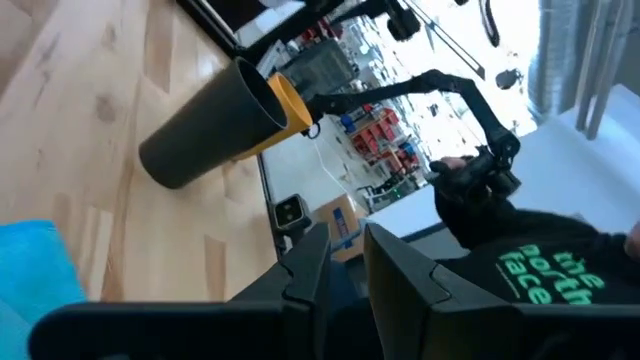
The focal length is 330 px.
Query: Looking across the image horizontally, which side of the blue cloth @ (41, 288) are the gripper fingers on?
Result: right
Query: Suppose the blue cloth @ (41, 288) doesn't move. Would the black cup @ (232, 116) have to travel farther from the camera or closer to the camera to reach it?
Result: closer
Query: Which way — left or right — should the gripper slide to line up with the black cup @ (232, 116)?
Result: left
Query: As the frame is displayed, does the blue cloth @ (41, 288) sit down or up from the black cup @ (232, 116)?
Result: down
